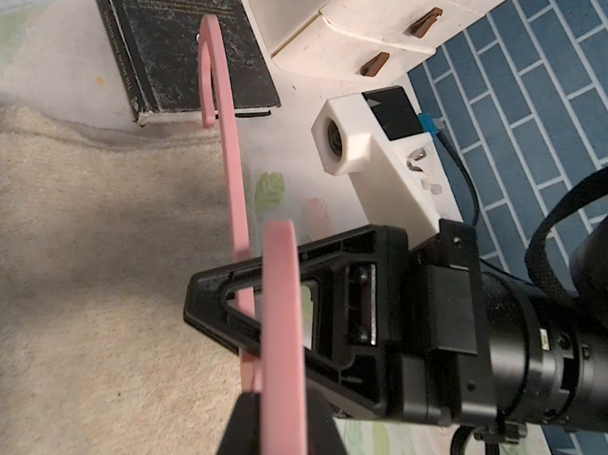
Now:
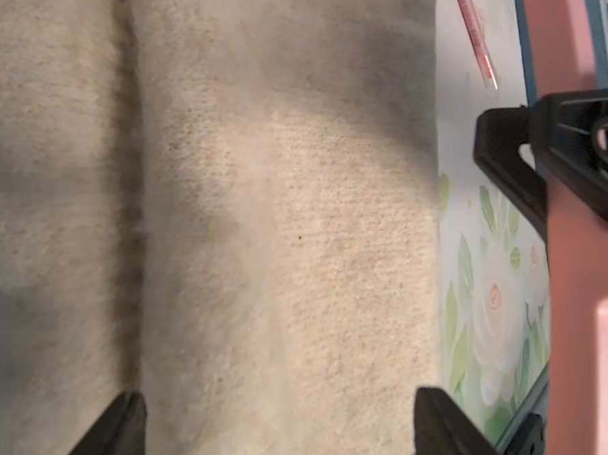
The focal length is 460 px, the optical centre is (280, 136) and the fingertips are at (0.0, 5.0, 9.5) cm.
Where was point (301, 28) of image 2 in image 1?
[116, 235]
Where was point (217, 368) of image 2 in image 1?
out of view
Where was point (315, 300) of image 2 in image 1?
[138, 444]
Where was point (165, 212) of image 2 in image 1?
out of view
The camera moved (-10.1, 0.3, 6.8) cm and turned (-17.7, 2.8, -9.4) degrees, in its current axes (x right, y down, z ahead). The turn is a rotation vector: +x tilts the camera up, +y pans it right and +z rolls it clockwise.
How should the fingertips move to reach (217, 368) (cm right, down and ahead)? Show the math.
In image 1: out of view, so can't triangulate
Depth ~ 12.1 cm
Right of the camera ~ -1.6 cm
Down from the camera ~ 5.7 cm
From the fingertips = (right, down, depth) - fingertips = (-1.6, 5.7, 12.1) - (0.0, 5.0, 9.5) = (-1.6, 0.7, 2.6) cm
Would the fingertips close on that exact spot? no
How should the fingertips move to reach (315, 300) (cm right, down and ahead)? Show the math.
In image 1: (138, 444)
Lens distortion: small
Without the rotation = (138, 444) rotated by (17.7, -2.8, 9.4) degrees = (101, 248)
Shift in x = 101 - 315 = -214 px
Pixels from centre = 101 - 280 = -179 px
Depth = (focal length * move right - pixels from centre * move ahead) / shift = (460 * (-10.1) - (-179) * 6.8) / (-214) = (-4646 - (-1217.2)) / (-214) = -3428.8 / (-214) = 16.0 cm
Right of the camera ~ 1.2 cm
Down from the camera ~ 5.3 cm
From the fingertips = (right, down, depth) - fingertips = (1.2, 5.3, 16.0) - (0.0, 5.0, 9.5) = (1.2, 0.3, 6.5) cm
Would the fingertips close on that exact spot? no
